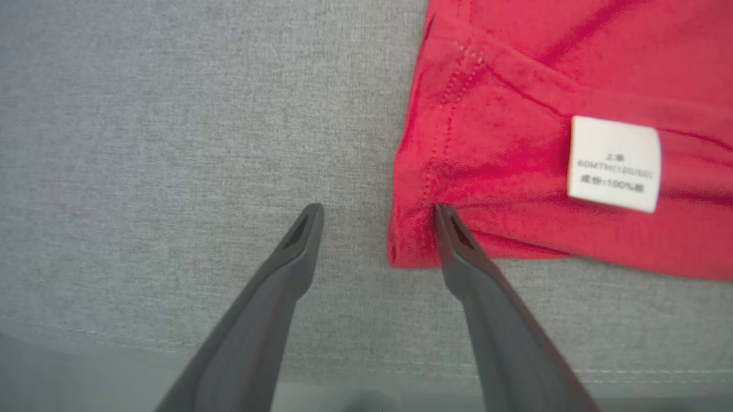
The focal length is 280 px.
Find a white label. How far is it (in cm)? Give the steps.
Pixel: (614, 163)
Edges: (569, 157), (660, 171)
Apparent span = √((660 - 569)² + (171 - 157)²) = 92 px
Real span ≈ 3.0 cm
Distance from the camera = focal length · real span / apparent span = 280 · 3.0 / 92 = 9.1 cm
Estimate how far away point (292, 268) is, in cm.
7.7
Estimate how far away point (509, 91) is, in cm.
10.8
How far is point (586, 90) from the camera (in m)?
0.106
